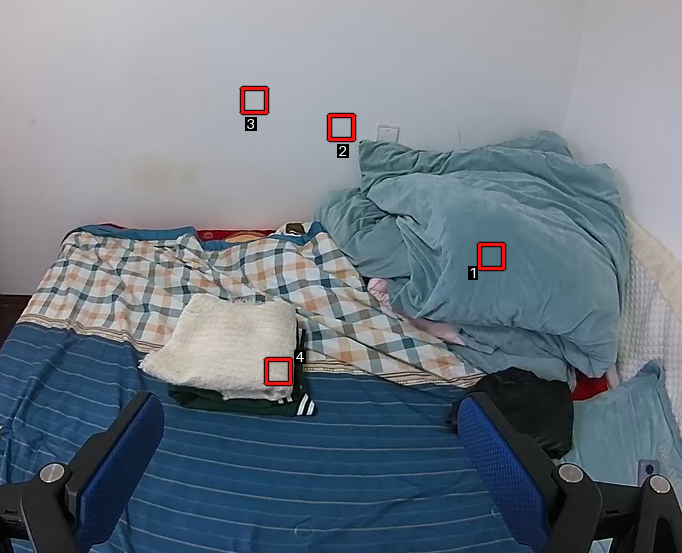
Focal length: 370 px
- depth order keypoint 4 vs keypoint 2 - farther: Keypoint 2
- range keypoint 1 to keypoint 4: 0.7 meters
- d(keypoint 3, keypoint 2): 0.4 meters
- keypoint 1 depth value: 1.1 meters
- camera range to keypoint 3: 1.2 meters
